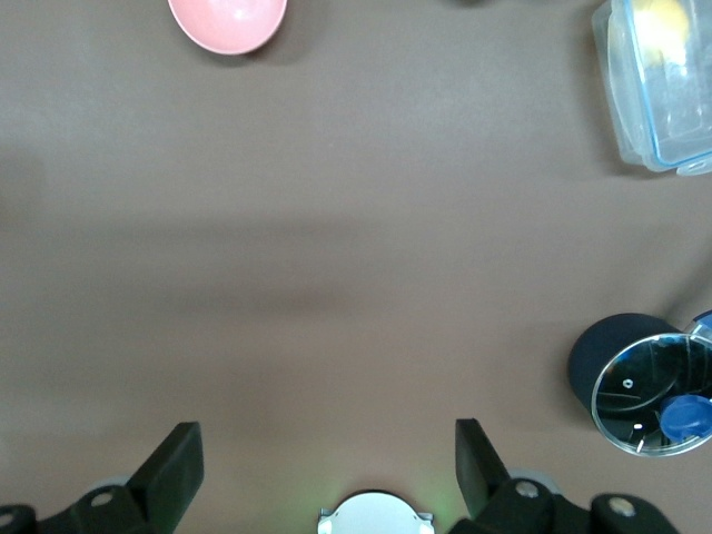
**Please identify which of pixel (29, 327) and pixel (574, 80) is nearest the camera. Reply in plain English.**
Closer: pixel (574, 80)

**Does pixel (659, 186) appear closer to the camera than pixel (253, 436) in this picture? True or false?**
True

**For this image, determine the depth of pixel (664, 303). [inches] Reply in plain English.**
23.2 inches or so.

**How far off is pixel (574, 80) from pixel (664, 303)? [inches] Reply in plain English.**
Just about 12.9 inches.

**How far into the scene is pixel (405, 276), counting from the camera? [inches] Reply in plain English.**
Approximately 23.5 inches.

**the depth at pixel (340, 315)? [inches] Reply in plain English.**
Close to 24.3 inches.

